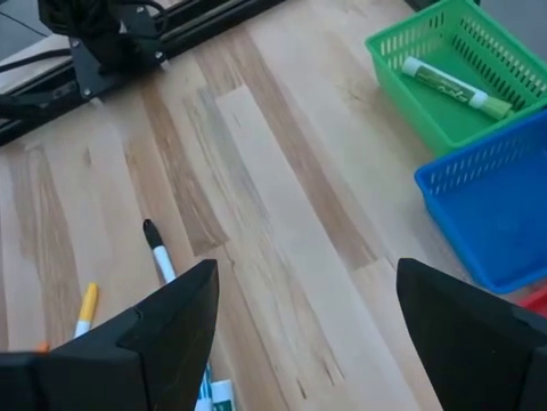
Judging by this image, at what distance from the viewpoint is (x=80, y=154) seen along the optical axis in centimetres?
47.5

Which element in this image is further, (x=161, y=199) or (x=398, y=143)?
(x=161, y=199)

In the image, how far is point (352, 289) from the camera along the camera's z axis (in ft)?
1.104

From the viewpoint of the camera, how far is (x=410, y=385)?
0.296 meters

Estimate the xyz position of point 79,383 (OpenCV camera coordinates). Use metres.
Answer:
(-0.023, 0.021, 0.043)

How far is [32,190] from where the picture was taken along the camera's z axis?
468mm

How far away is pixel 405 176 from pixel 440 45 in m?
0.164

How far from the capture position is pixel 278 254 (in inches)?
14.36

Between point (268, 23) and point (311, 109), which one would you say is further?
point (268, 23)

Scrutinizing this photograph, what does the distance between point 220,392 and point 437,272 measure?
0.890ft

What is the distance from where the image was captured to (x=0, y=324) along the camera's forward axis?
39.8cm

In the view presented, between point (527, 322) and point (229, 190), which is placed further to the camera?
point (229, 190)

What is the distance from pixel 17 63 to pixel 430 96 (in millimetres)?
601

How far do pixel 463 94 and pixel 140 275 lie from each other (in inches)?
15.01

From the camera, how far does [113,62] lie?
47.9cm

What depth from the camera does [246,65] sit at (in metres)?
0.476

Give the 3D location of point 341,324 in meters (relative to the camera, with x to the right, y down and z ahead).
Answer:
(0.060, 0.105, 0.326)

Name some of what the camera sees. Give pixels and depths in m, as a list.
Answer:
- black-tipped marker (158, 254): 0.382 m
